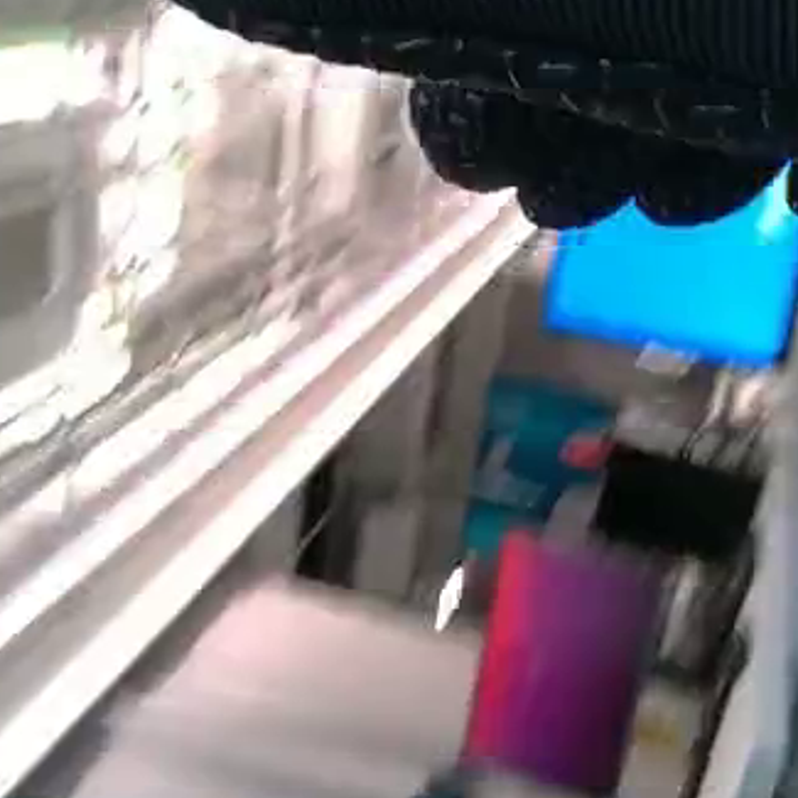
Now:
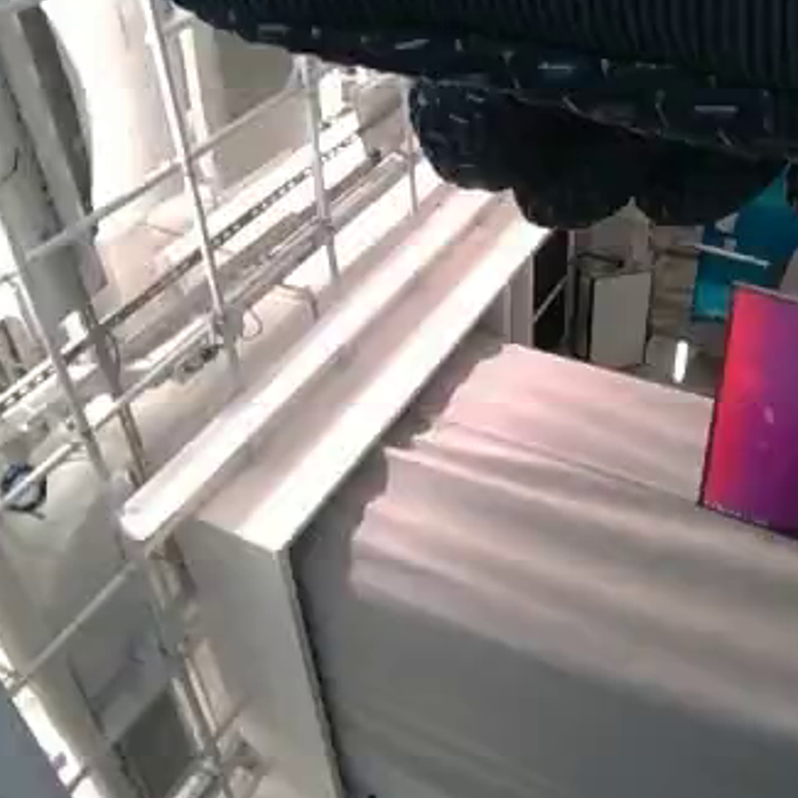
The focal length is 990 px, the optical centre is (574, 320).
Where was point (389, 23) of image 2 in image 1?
on the gripper
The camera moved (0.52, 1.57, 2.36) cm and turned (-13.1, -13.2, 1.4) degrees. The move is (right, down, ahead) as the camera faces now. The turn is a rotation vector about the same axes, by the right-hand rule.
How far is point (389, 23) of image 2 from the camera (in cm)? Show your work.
Same point in image 1: it moves with the camera, so can't triangulate
Estimated depth ≈ 8.1 cm
